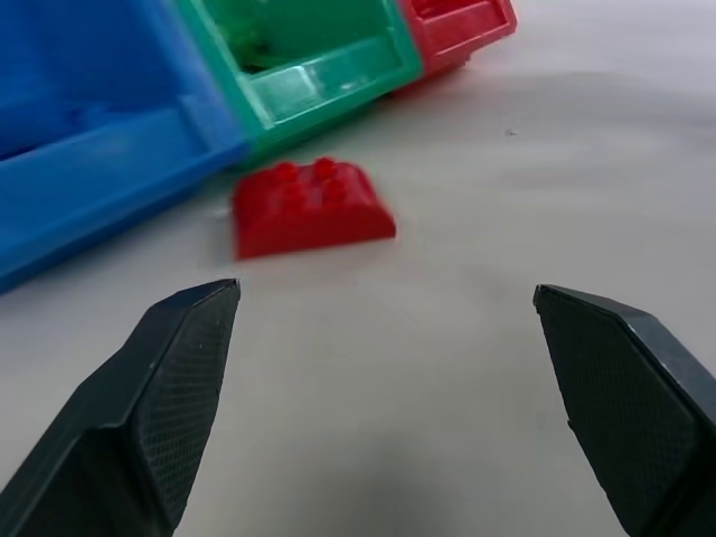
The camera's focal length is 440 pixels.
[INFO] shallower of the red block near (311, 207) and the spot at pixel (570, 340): The spot at pixel (570, 340)
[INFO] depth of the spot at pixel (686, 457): 58 millimetres
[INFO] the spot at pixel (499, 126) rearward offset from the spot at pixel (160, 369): 193 millimetres
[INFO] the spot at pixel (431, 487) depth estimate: 98 millimetres
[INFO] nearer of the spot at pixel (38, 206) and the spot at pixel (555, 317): The spot at pixel (555, 317)
